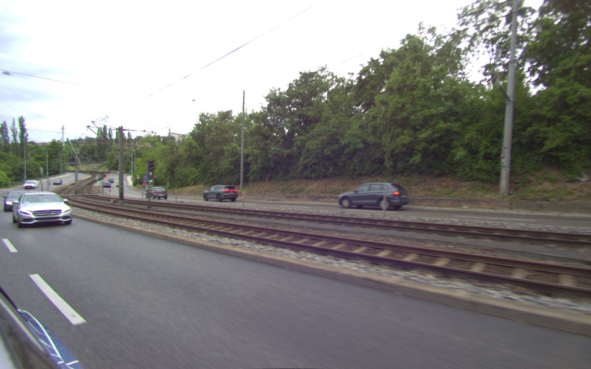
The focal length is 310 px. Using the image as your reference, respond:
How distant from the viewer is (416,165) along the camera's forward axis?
70.2ft

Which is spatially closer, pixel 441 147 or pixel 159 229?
pixel 159 229

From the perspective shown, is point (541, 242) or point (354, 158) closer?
point (541, 242)

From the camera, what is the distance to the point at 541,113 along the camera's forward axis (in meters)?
16.5

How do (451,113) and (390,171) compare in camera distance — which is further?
(390,171)

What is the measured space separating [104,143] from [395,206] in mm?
23476

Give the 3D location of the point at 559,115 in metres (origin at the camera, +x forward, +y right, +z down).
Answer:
(16.26, 14.20, -3.48)

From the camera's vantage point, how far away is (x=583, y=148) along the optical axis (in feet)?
50.8

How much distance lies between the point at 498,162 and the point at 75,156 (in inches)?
2332

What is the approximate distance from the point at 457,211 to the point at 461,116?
6.29 metres

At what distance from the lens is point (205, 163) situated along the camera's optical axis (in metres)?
45.6

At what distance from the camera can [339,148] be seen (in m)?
26.5

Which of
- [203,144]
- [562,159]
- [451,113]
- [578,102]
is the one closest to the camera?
[578,102]

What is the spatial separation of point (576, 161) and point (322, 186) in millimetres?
16406

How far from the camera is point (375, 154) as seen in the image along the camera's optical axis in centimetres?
2348

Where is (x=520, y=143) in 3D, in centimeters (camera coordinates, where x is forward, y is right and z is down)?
(1840, 1373, -233)

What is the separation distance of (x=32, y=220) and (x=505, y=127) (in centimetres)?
2459

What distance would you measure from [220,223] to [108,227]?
4423 millimetres

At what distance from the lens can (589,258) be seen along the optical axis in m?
5.96

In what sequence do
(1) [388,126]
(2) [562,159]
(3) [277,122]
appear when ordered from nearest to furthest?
(2) [562,159] < (1) [388,126] < (3) [277,122]

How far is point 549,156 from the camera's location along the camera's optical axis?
16841mm

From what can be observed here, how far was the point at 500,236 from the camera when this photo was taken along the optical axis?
8112 millimetres

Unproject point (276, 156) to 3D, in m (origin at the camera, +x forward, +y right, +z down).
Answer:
(30.65, -1.39, -2.56)
